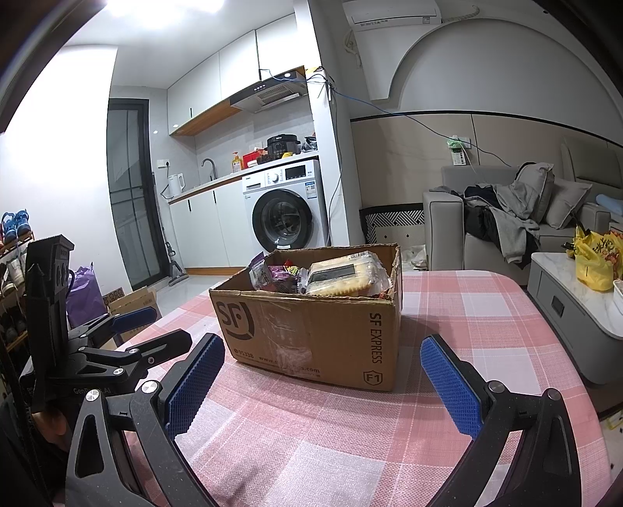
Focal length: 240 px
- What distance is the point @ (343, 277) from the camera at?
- About 249 millimetres.
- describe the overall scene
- An open carton full of packaged items sits on a table with a pink and white checked cloth, with black gripper jaws with blue pads in the foreground. Behind it is a kitchen area with white cabinets and a front-loading washer. A grey sofa and a low table with a yellow bag on it are on the right.
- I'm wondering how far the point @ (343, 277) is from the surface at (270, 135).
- I'd say 2553 millimetres.
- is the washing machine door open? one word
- No
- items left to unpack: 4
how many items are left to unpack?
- 4 items
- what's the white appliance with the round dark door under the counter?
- a washing machine
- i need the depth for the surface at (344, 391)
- About 241 millimetres from the camera.
